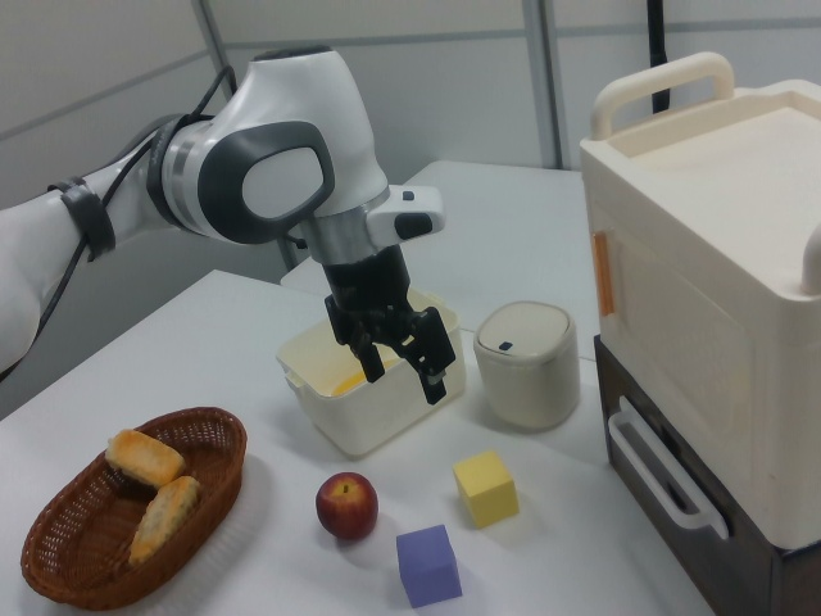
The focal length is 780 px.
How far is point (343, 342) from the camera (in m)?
0.816
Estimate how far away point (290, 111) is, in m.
0.610
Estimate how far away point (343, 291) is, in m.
0.713
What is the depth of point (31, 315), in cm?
51.7
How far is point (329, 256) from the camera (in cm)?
68.7
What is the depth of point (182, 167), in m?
0.602
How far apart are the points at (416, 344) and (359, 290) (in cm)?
8.1
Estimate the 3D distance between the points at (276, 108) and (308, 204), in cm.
7.8
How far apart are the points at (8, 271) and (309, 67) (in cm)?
26.8
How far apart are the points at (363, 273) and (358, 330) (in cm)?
9.1
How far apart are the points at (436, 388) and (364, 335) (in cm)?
9.7
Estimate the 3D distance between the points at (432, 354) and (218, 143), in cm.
26.8
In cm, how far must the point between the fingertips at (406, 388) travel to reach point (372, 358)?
5.0
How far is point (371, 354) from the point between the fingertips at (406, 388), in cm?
5.2
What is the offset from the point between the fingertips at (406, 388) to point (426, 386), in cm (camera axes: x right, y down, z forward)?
2.0, -0.7, -5.1
